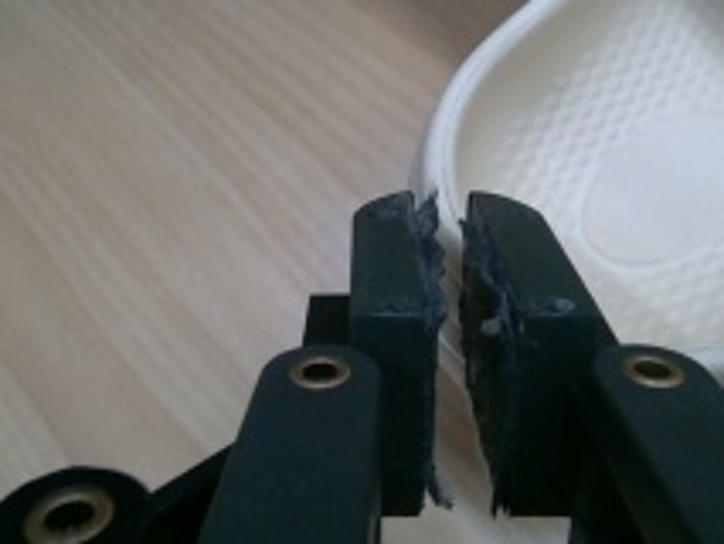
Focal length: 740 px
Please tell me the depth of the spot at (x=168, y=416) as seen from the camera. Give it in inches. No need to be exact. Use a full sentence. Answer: The estimated depth of the spot at (x=168, y=416) from the camera is 6 in.
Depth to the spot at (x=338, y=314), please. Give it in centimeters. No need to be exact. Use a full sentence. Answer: From the lens, the spot at (x=338, y=314) is about 9 cm away.
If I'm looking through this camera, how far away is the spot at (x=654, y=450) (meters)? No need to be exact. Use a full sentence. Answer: The camera sees the spot at (x=654, y=450) at a depth of 0.06 m.
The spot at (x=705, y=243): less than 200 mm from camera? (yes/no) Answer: yes
